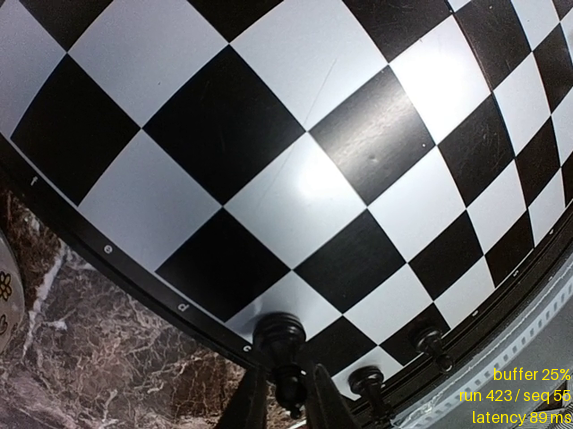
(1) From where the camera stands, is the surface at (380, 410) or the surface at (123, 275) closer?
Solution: The surface at (123, 275) is closest.
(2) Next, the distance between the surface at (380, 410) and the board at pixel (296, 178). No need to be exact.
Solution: 0.11 m or so.
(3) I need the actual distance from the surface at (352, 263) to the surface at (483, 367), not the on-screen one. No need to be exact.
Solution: Just about 0.20 m.
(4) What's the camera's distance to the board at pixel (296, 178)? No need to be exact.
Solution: It's roughly 0.09 m from the lens.
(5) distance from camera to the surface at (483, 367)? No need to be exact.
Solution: The camera is 0.19 m from the surface at (483, 367).
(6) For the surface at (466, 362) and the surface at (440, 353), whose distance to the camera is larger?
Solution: The surface at (466, 362) is farther.
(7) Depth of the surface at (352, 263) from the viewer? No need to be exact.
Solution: 0.10 m.
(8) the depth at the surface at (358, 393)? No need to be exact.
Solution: Approximately 0.13 m.
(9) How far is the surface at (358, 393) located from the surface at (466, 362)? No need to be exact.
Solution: They're about 0.12 m apart.
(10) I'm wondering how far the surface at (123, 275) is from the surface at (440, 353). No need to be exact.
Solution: 0.13 m
